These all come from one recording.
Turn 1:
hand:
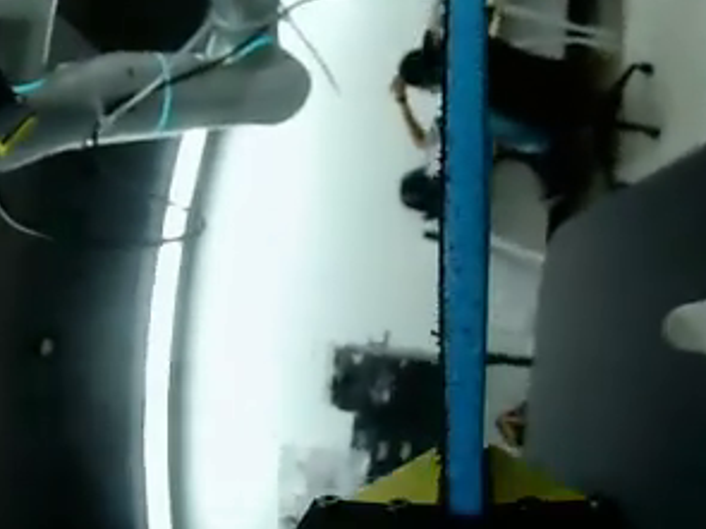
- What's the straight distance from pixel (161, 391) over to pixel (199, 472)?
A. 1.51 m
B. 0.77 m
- B
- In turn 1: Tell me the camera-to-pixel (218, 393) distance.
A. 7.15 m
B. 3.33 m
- B
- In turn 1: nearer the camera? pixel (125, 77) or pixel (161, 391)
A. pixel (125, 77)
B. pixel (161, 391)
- A
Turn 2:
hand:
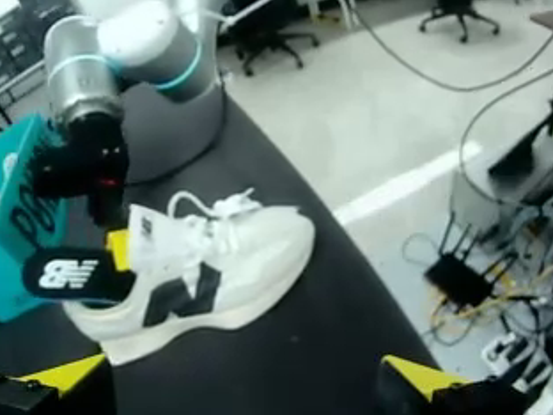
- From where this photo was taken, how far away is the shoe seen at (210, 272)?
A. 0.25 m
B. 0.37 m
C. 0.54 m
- B
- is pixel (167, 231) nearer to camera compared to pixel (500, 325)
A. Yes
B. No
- A
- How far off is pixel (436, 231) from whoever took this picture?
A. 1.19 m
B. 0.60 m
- A
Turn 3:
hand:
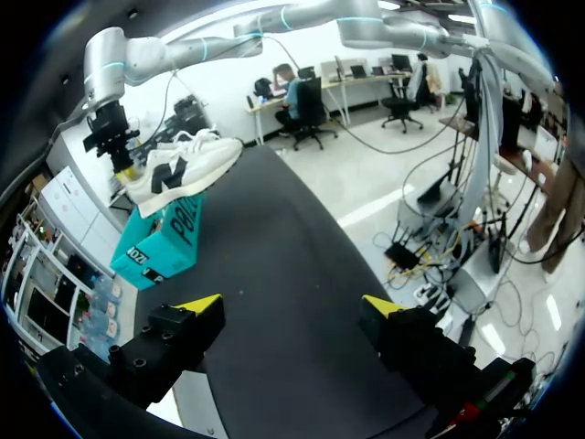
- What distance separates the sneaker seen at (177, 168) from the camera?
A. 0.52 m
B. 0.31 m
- B
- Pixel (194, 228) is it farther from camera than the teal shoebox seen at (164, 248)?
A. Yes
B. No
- A
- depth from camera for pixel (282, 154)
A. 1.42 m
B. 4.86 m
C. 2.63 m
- C
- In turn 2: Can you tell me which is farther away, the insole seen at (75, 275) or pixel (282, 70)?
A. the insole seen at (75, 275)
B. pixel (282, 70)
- B
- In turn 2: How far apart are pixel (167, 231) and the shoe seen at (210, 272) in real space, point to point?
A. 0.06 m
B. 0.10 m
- A
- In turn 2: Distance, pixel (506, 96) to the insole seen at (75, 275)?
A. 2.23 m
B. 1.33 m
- A
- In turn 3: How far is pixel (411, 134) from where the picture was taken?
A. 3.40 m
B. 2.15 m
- B
